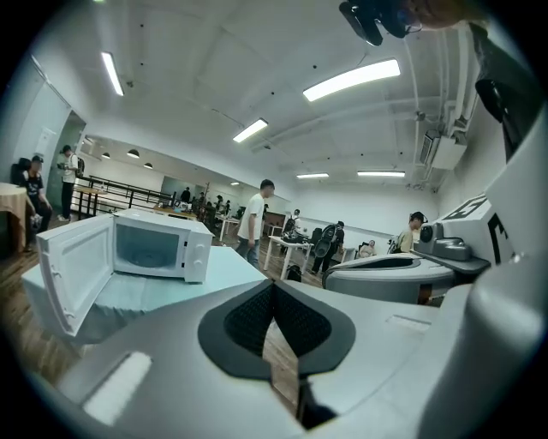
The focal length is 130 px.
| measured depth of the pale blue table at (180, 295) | 0.4 m |
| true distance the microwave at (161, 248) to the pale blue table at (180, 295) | 0.3 m |
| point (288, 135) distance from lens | 3.3 m |
